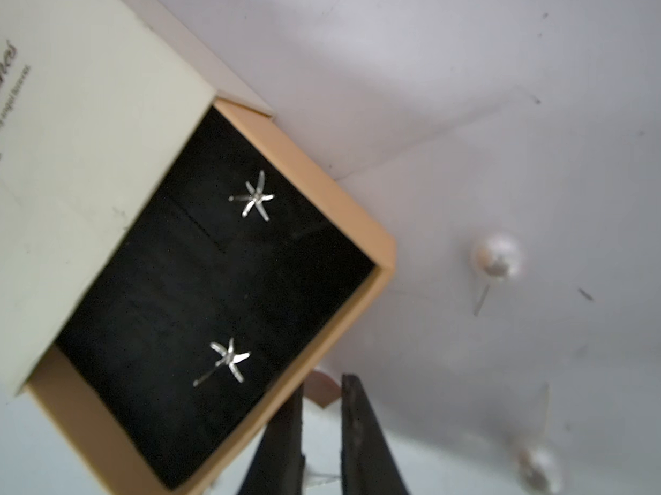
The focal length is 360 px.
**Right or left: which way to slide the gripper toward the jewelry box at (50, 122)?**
left

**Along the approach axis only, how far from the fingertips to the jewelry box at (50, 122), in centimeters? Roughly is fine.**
2

